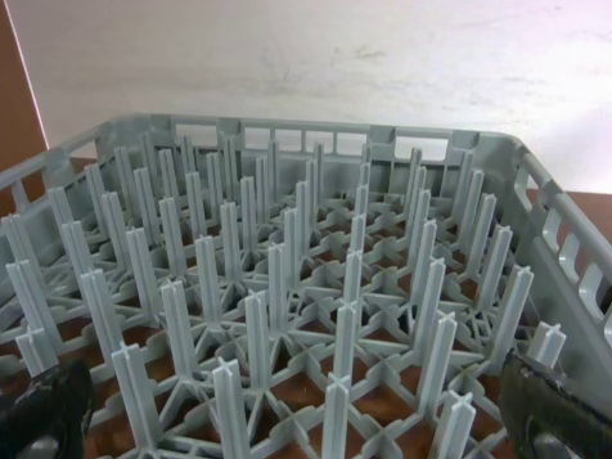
Query: the depth at the point at column 520, row 248?
[A] 111.8 cm [B] 39.5 cm [C] 79.1 cm [D] 55.9 cm
Result: B
Query: the point at column 305, row 435 further than 12 cm from cam
[A] No [B] Yes
Result: B
Query: Tell me whether the point at column 385, row 201 is closer to the camera than the point at column 111, row 349.
[A] No [B] Yes
Result: A
Query: Would the point at column 203, row 165 be more than 20 cm from the camera in this shot?
[A] No [B] Yes
Result: B
